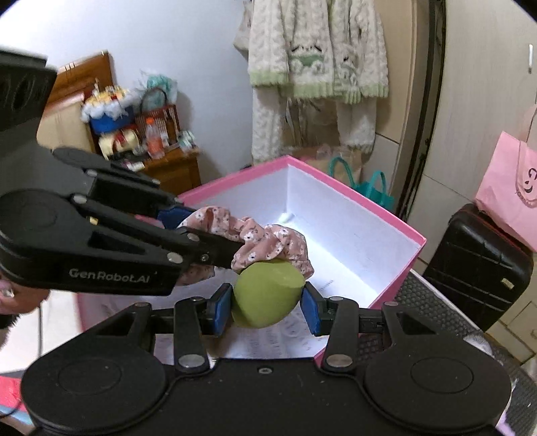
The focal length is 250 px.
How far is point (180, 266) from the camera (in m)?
0.096
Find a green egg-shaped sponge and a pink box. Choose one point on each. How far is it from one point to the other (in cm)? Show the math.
Green egg-shaped sponge: pixel (267, 292), depth ~ 12.6 cm
Pink box: pixel (396, 223), depth ~ 22.2 cm
Gap in the image plane ~ 13.4 cm
Depth gap = 22.2 - 12.6 = 9.6 cm
Total distance = sqrt(gap in the image plane**2 + depth gap**2) = sqrt(13.4**2 + 9.6**2) = 16.5 cm
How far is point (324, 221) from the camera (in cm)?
31.6
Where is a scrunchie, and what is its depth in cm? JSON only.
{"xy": [262, 241], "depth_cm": 14.7}
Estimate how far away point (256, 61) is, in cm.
65.3
